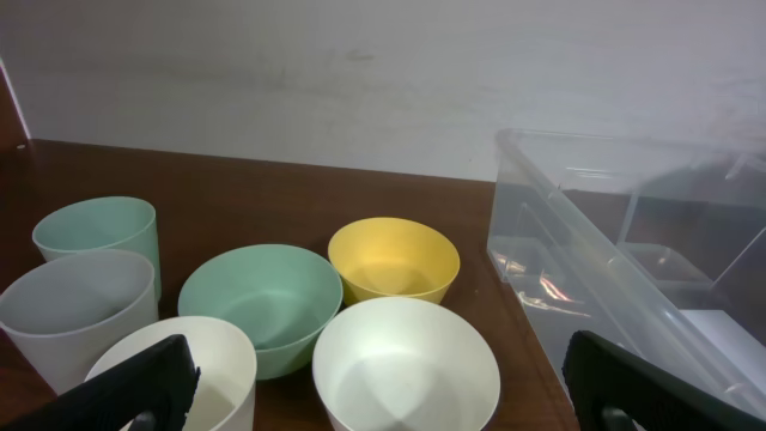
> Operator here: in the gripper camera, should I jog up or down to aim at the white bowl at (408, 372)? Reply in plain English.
From the wrist cam's viewpoint, getting the tool on the white bowl at (408, 372) means going down.
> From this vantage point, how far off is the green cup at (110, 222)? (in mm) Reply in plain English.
The depth of the green cup at (110, 222) is 311 millimetres.
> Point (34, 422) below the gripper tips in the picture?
Yes.
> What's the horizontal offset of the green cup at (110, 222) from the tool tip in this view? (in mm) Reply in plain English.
The lateral shift required before the jaws line up with the green cup at (110, 222) is 221 millimetres to the left.
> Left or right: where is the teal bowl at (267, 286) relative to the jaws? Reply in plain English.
Measured against the claw, the teal bowl at (267, 286) lies left.
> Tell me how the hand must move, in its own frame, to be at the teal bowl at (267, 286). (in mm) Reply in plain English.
The TCP reaches the teal bowl at (267, 286) after a tool-frame translation of 104 millimetres to the left, 137 millimetres down and 213 millimetres forward.
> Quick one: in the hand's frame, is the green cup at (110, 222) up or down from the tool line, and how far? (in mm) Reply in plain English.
The up/down move of the end effector in its own frame that lines it up with the green cup at (110, 222) is 69 millimetres down.
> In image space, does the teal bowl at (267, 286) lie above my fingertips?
Yes.
